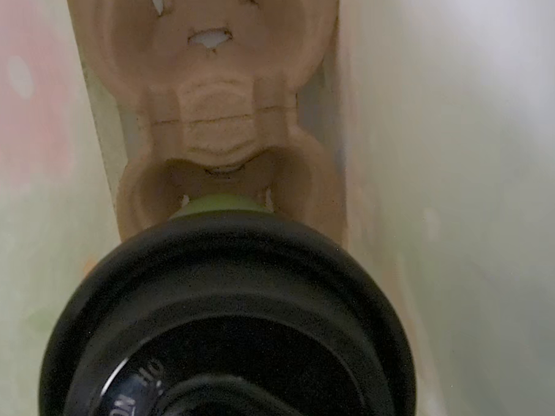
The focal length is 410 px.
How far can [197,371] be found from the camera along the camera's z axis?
0.262ft

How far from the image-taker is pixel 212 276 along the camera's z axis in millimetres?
83

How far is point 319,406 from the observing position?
0.085m

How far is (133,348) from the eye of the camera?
77 millimetres

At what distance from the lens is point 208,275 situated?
8.3 centimetres

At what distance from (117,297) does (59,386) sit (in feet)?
0.078

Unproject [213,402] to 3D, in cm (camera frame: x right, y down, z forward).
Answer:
(-1.3, 3.5, 7.8)

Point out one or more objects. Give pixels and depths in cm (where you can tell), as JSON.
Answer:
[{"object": "green paper cup", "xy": [213, 206]}, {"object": "tan moulded-pulp two-cup carrier", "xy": [204, 10], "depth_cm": 18.3}]

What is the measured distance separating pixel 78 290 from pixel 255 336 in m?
0.040

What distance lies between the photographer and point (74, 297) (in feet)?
0.279

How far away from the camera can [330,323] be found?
0.274ft

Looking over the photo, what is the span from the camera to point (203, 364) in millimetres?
80

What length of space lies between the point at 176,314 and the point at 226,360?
0.013m

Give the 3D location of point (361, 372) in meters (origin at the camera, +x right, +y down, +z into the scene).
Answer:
(0.016, 0.031, 0.086)
